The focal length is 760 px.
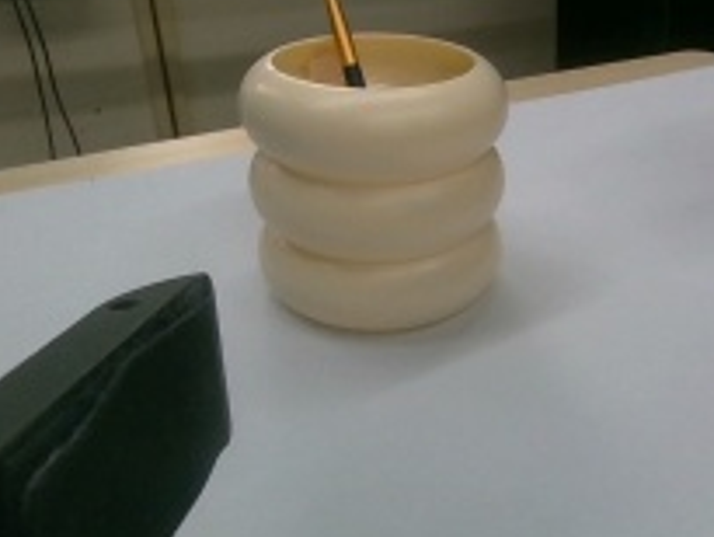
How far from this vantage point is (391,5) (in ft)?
5.57

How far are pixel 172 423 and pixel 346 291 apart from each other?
0.697ft

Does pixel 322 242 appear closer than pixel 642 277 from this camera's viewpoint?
Yes

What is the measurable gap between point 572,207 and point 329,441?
0.21 metres

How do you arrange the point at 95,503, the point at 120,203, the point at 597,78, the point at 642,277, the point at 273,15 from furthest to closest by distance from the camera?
the point at 273,15
the point at 597,78
the point at 120,203
the point at 642,277
the point at 95,503

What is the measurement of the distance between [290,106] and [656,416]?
0.17 meters

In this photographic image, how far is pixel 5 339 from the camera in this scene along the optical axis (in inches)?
12.76

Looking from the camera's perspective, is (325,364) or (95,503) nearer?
(95,503)

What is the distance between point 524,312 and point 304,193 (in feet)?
0.35

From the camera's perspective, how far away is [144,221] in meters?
0.41

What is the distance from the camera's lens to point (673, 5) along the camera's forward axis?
1428mm

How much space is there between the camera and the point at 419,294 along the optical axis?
294 mm

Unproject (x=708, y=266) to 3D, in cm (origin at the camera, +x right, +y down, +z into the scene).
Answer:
(16.6, -0.1, 33.6)

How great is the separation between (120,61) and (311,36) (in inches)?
15.18

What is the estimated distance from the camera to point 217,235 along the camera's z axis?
15.32 inches

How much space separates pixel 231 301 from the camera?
0.34 m

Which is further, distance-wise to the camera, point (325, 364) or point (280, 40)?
point (280, 40)

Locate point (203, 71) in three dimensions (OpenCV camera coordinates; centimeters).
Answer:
(-29.3, -39.1, 157.2)

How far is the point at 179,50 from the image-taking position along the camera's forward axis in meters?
1.54

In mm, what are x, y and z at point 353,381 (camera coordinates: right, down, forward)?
(0, 41, 284)

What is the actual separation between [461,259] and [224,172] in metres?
0.20

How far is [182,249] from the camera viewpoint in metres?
0.38

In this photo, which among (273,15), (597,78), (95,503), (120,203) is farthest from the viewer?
(273,15)
